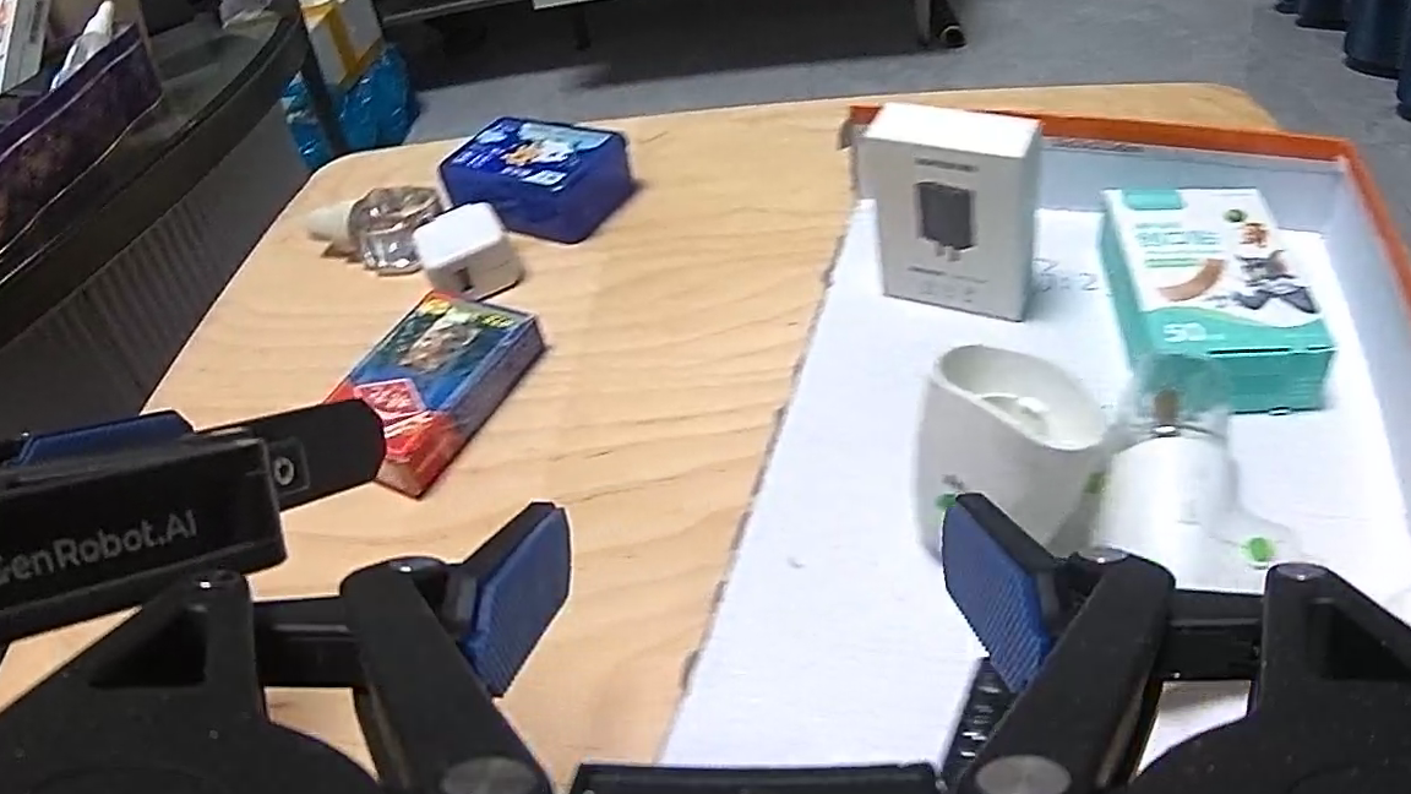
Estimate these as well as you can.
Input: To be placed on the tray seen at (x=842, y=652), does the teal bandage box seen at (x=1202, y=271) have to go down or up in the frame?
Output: Down
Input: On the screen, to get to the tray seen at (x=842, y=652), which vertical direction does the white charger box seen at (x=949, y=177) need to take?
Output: Down
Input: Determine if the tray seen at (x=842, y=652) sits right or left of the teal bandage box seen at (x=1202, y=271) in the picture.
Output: Left
